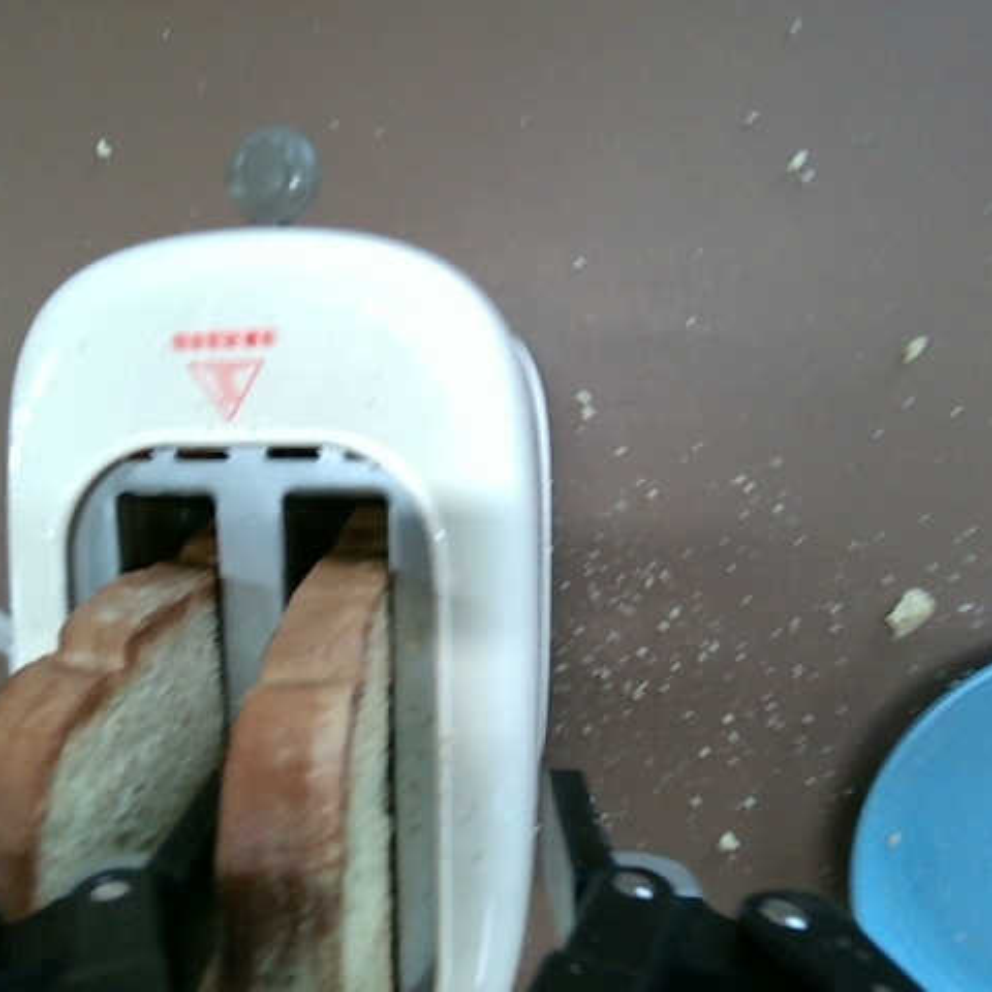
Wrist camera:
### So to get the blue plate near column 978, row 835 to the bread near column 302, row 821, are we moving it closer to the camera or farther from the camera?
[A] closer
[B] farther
[A] closer

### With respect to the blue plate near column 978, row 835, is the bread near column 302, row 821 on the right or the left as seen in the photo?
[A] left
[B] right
[A] left

